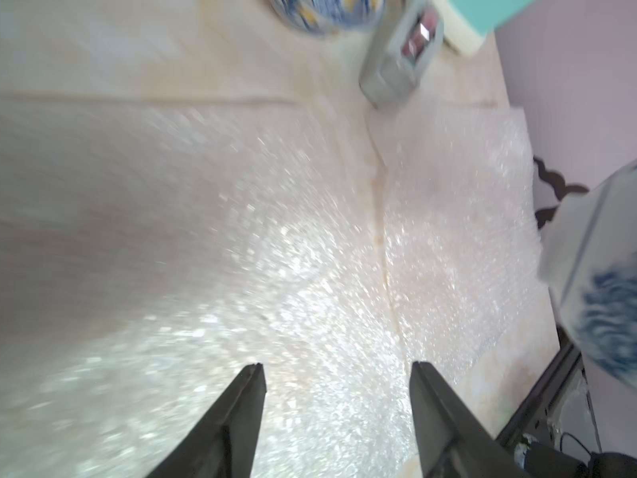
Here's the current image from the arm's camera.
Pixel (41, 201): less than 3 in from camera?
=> no
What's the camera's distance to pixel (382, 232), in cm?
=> Its depth is about 26.1 cm.
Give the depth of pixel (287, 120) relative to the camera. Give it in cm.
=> It's roughly 22.0 cm from the lens.
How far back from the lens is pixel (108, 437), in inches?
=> 5.8 in or so.
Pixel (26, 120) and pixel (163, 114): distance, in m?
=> I'd say 0.061 m.
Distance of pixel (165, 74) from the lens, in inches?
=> About 6.9 in.
